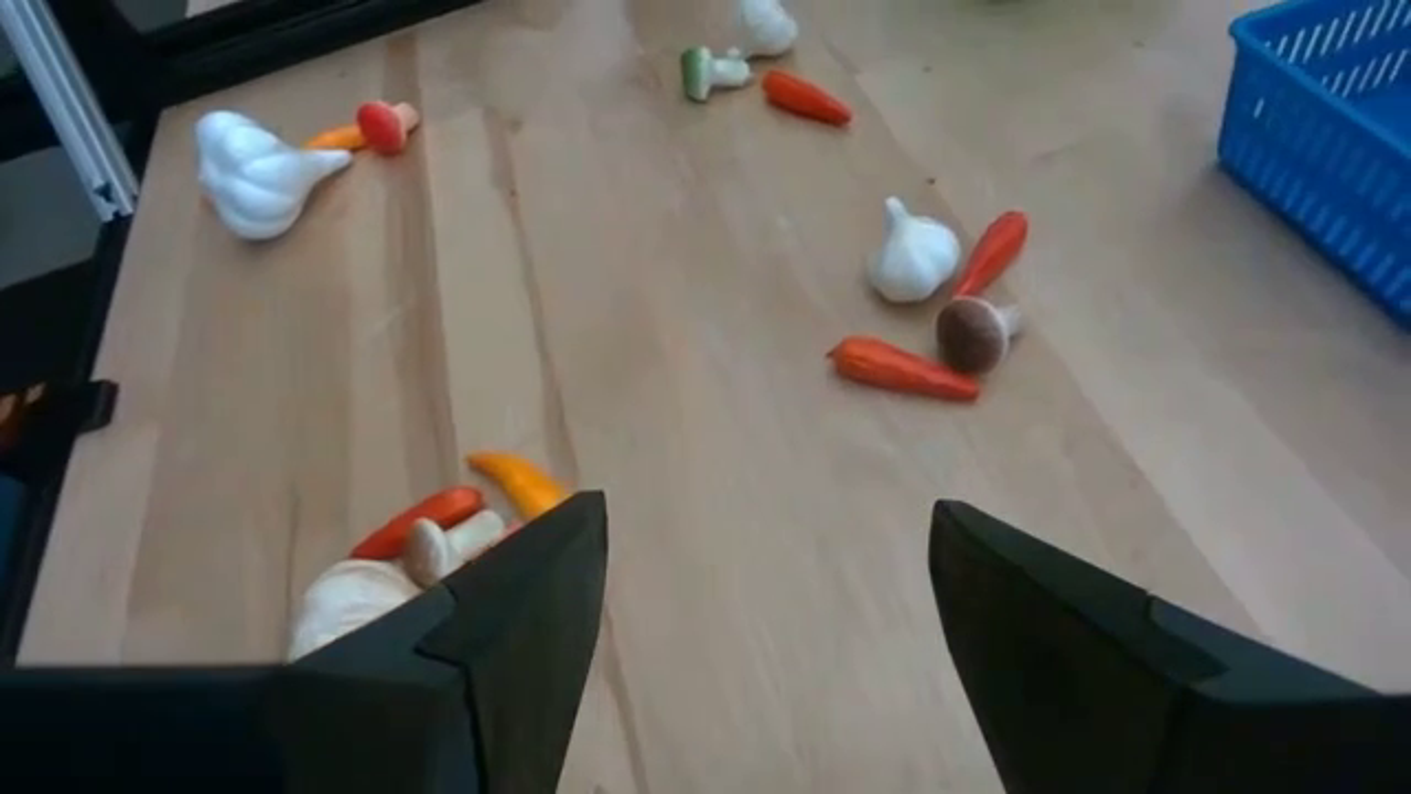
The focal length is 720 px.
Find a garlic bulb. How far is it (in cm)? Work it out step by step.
Position in the image: (256, 175)
Edge pixels: (240, 236), (275, 136)
Apparent size = √((275 − 240)² + (236 − 136)²) = 106 px
Real size ≈ 5.5 cm
Depth = focal length × real size / apparent size = 720 × 5.5 / 106 = 37.4 cm
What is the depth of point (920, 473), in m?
0.254
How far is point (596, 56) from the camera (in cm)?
43.3
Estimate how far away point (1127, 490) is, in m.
0.238
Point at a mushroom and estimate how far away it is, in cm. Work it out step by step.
Position in the image: (977, 327)
Edge pixels: (935, 325), (1008, 345)
Apparent size = √((1008 − 935)² + (345 − 325)²) = 76 px
Real size ≈ 2.7 cm
Depth = focal length × real size / apparent size = 720 × 2.7 / 76 = 25.6 cm
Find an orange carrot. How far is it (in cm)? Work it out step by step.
Position in the image: (874, 362)
Edge pixels: (835, 349), (975, 396)
Apparent size = √((975 − 835)² + (396 − 349)²) = 148 px
Real size ≈ 5.4 cm
Depth = focal length × real size / apparent size = 720 × 5.4 / 148 = 26.3 cm
